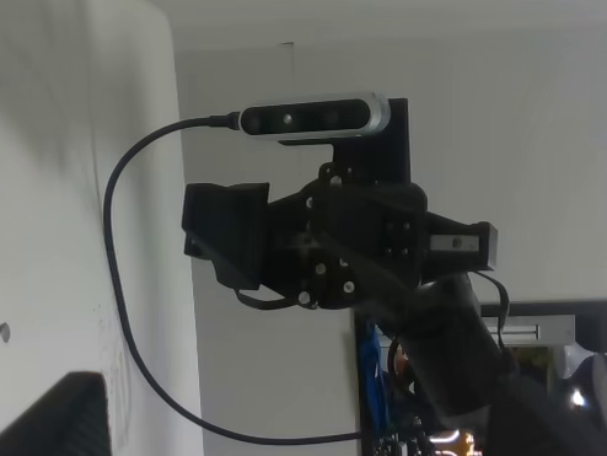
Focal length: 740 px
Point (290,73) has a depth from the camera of 25.6 in.
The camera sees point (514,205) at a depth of 26.8 in.
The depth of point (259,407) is 26.3 in.
